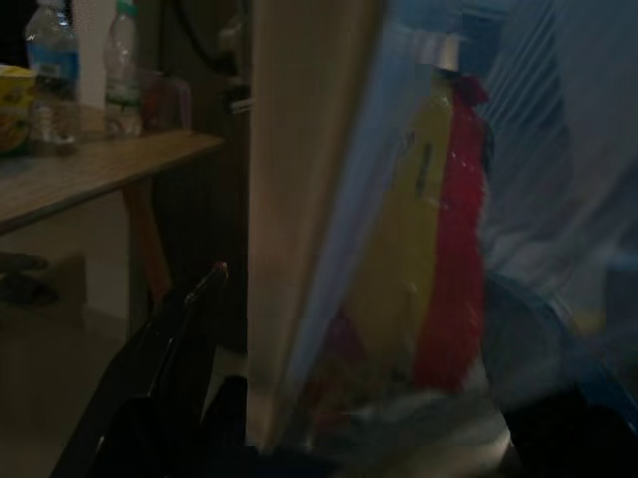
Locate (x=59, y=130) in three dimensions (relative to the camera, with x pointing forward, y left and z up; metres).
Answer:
(0.606, 0.402, 0.171)

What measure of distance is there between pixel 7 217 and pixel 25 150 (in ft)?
0.612

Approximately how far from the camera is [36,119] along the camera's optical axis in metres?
0.588

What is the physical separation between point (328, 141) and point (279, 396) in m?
0.054

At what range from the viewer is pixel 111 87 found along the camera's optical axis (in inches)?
27.06

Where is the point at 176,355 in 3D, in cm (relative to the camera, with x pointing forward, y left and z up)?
(7.4, 2.7, -2.1)

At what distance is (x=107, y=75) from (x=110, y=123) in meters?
0.083

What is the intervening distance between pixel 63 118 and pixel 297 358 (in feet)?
2.248

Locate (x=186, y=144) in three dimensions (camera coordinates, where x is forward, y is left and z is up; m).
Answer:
(0.799, 0.267, 0.195)

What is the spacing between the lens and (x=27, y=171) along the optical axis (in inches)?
19.44

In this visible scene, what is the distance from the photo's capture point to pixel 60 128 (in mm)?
606

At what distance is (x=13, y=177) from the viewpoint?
47.0 cm

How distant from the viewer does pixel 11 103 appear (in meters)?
0.489

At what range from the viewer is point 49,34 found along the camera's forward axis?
554 mm

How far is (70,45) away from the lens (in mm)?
571

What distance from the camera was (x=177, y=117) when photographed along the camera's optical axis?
0.826 meters

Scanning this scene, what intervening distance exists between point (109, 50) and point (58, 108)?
155mm
